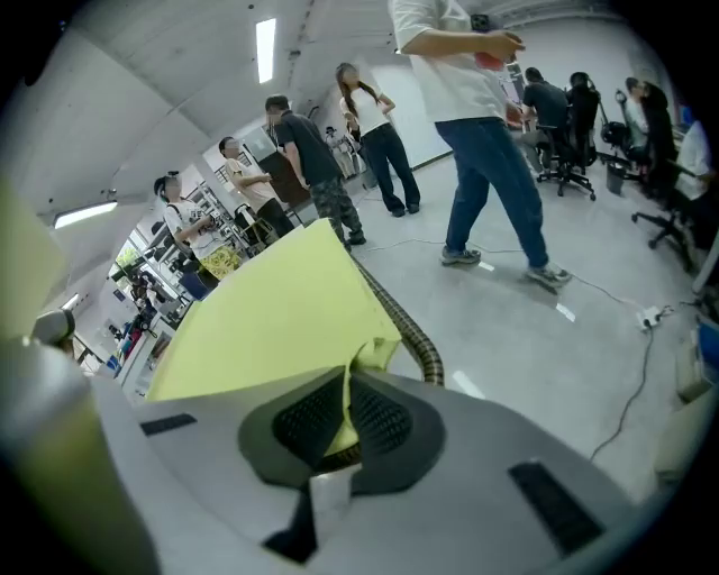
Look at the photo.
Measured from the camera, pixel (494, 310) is sixty-eight centimetres away.
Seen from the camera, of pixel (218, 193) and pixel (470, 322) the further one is pixel (218, 193).
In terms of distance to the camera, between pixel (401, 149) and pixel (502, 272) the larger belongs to pixel (401, 149).
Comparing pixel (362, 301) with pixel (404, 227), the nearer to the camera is pixel (362, 301).
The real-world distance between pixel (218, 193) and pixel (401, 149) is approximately three hundred forty-two centimetres.
